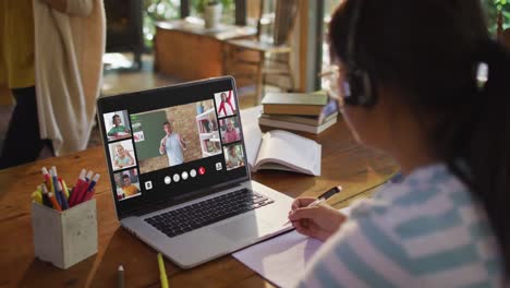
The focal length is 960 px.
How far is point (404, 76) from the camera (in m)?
1.355
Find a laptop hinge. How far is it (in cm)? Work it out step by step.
Location: (180, 200)
Endpoints: (122, 217), (244, 181)
Apparent span = sqrt((244 - 122)^2 + (217 - 181)^2) = 127 px
Actual span ≈ 25.9 cm
Distance = focal length * actual span / apparent span = 960 * 25.9 / 127 = 195.8 cm
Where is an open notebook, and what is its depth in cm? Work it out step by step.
Location: (279, 148)
Endpoints: (244, 133), (319, 166)
Apparent span = sqrt((319 - 244)^2 + (166 - 133)^2) = 82 px
Actual span ≈ 19.1 cm
Distance = focal length * actual span / apparent span = 960 * 19.1 / 82 = 223.6 cm
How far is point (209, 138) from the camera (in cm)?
202.4
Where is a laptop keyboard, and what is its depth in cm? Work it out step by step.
Location: (207, 212)
Endpoints: (152, 225), (274, 201)
Apparent span = sqrt((274 - 152)^2 + (225 - 201)^2) = 124 px
Actual span ≈ 25.0 cm
Distance = focal length * actual span / apparent span = 960 * 25.0 / 124 = 193.5 cm
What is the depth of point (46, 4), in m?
3.009
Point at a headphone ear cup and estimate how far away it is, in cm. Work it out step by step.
Location: (360, 88)
Endpoints: (356, 69), (362, 105)
Apparent span = sqrt((362 - 356)^2 + (105 - 69)^2) = 36 px
Actual span ≈ 5.3 cm
Distance = focal length * actual span / apparent span = 960 * 5.3 / 36 = 141.3 cm
